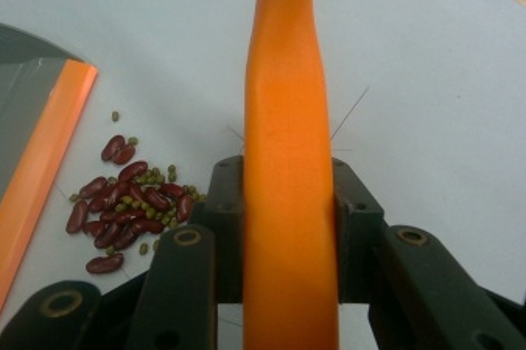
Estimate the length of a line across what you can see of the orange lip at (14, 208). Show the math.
Real span ≈ 2.0 cm
Edges: (0, 202), (38, 219)
Span in pixels = √((38 − 0)² + (219 − 202)²) = 42 px
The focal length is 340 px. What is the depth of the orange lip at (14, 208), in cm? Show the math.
Depth = focal length × real span / span in pixels = 340 × 2.0 / 42 = 16.2 cm
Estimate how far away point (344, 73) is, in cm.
20.6
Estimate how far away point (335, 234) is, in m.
0.082
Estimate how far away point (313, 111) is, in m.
0.092
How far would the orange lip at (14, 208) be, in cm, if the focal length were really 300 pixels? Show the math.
Depth = focal length × real span / span in pixels = 300 × 2.0 / 42 = 14.3 cm
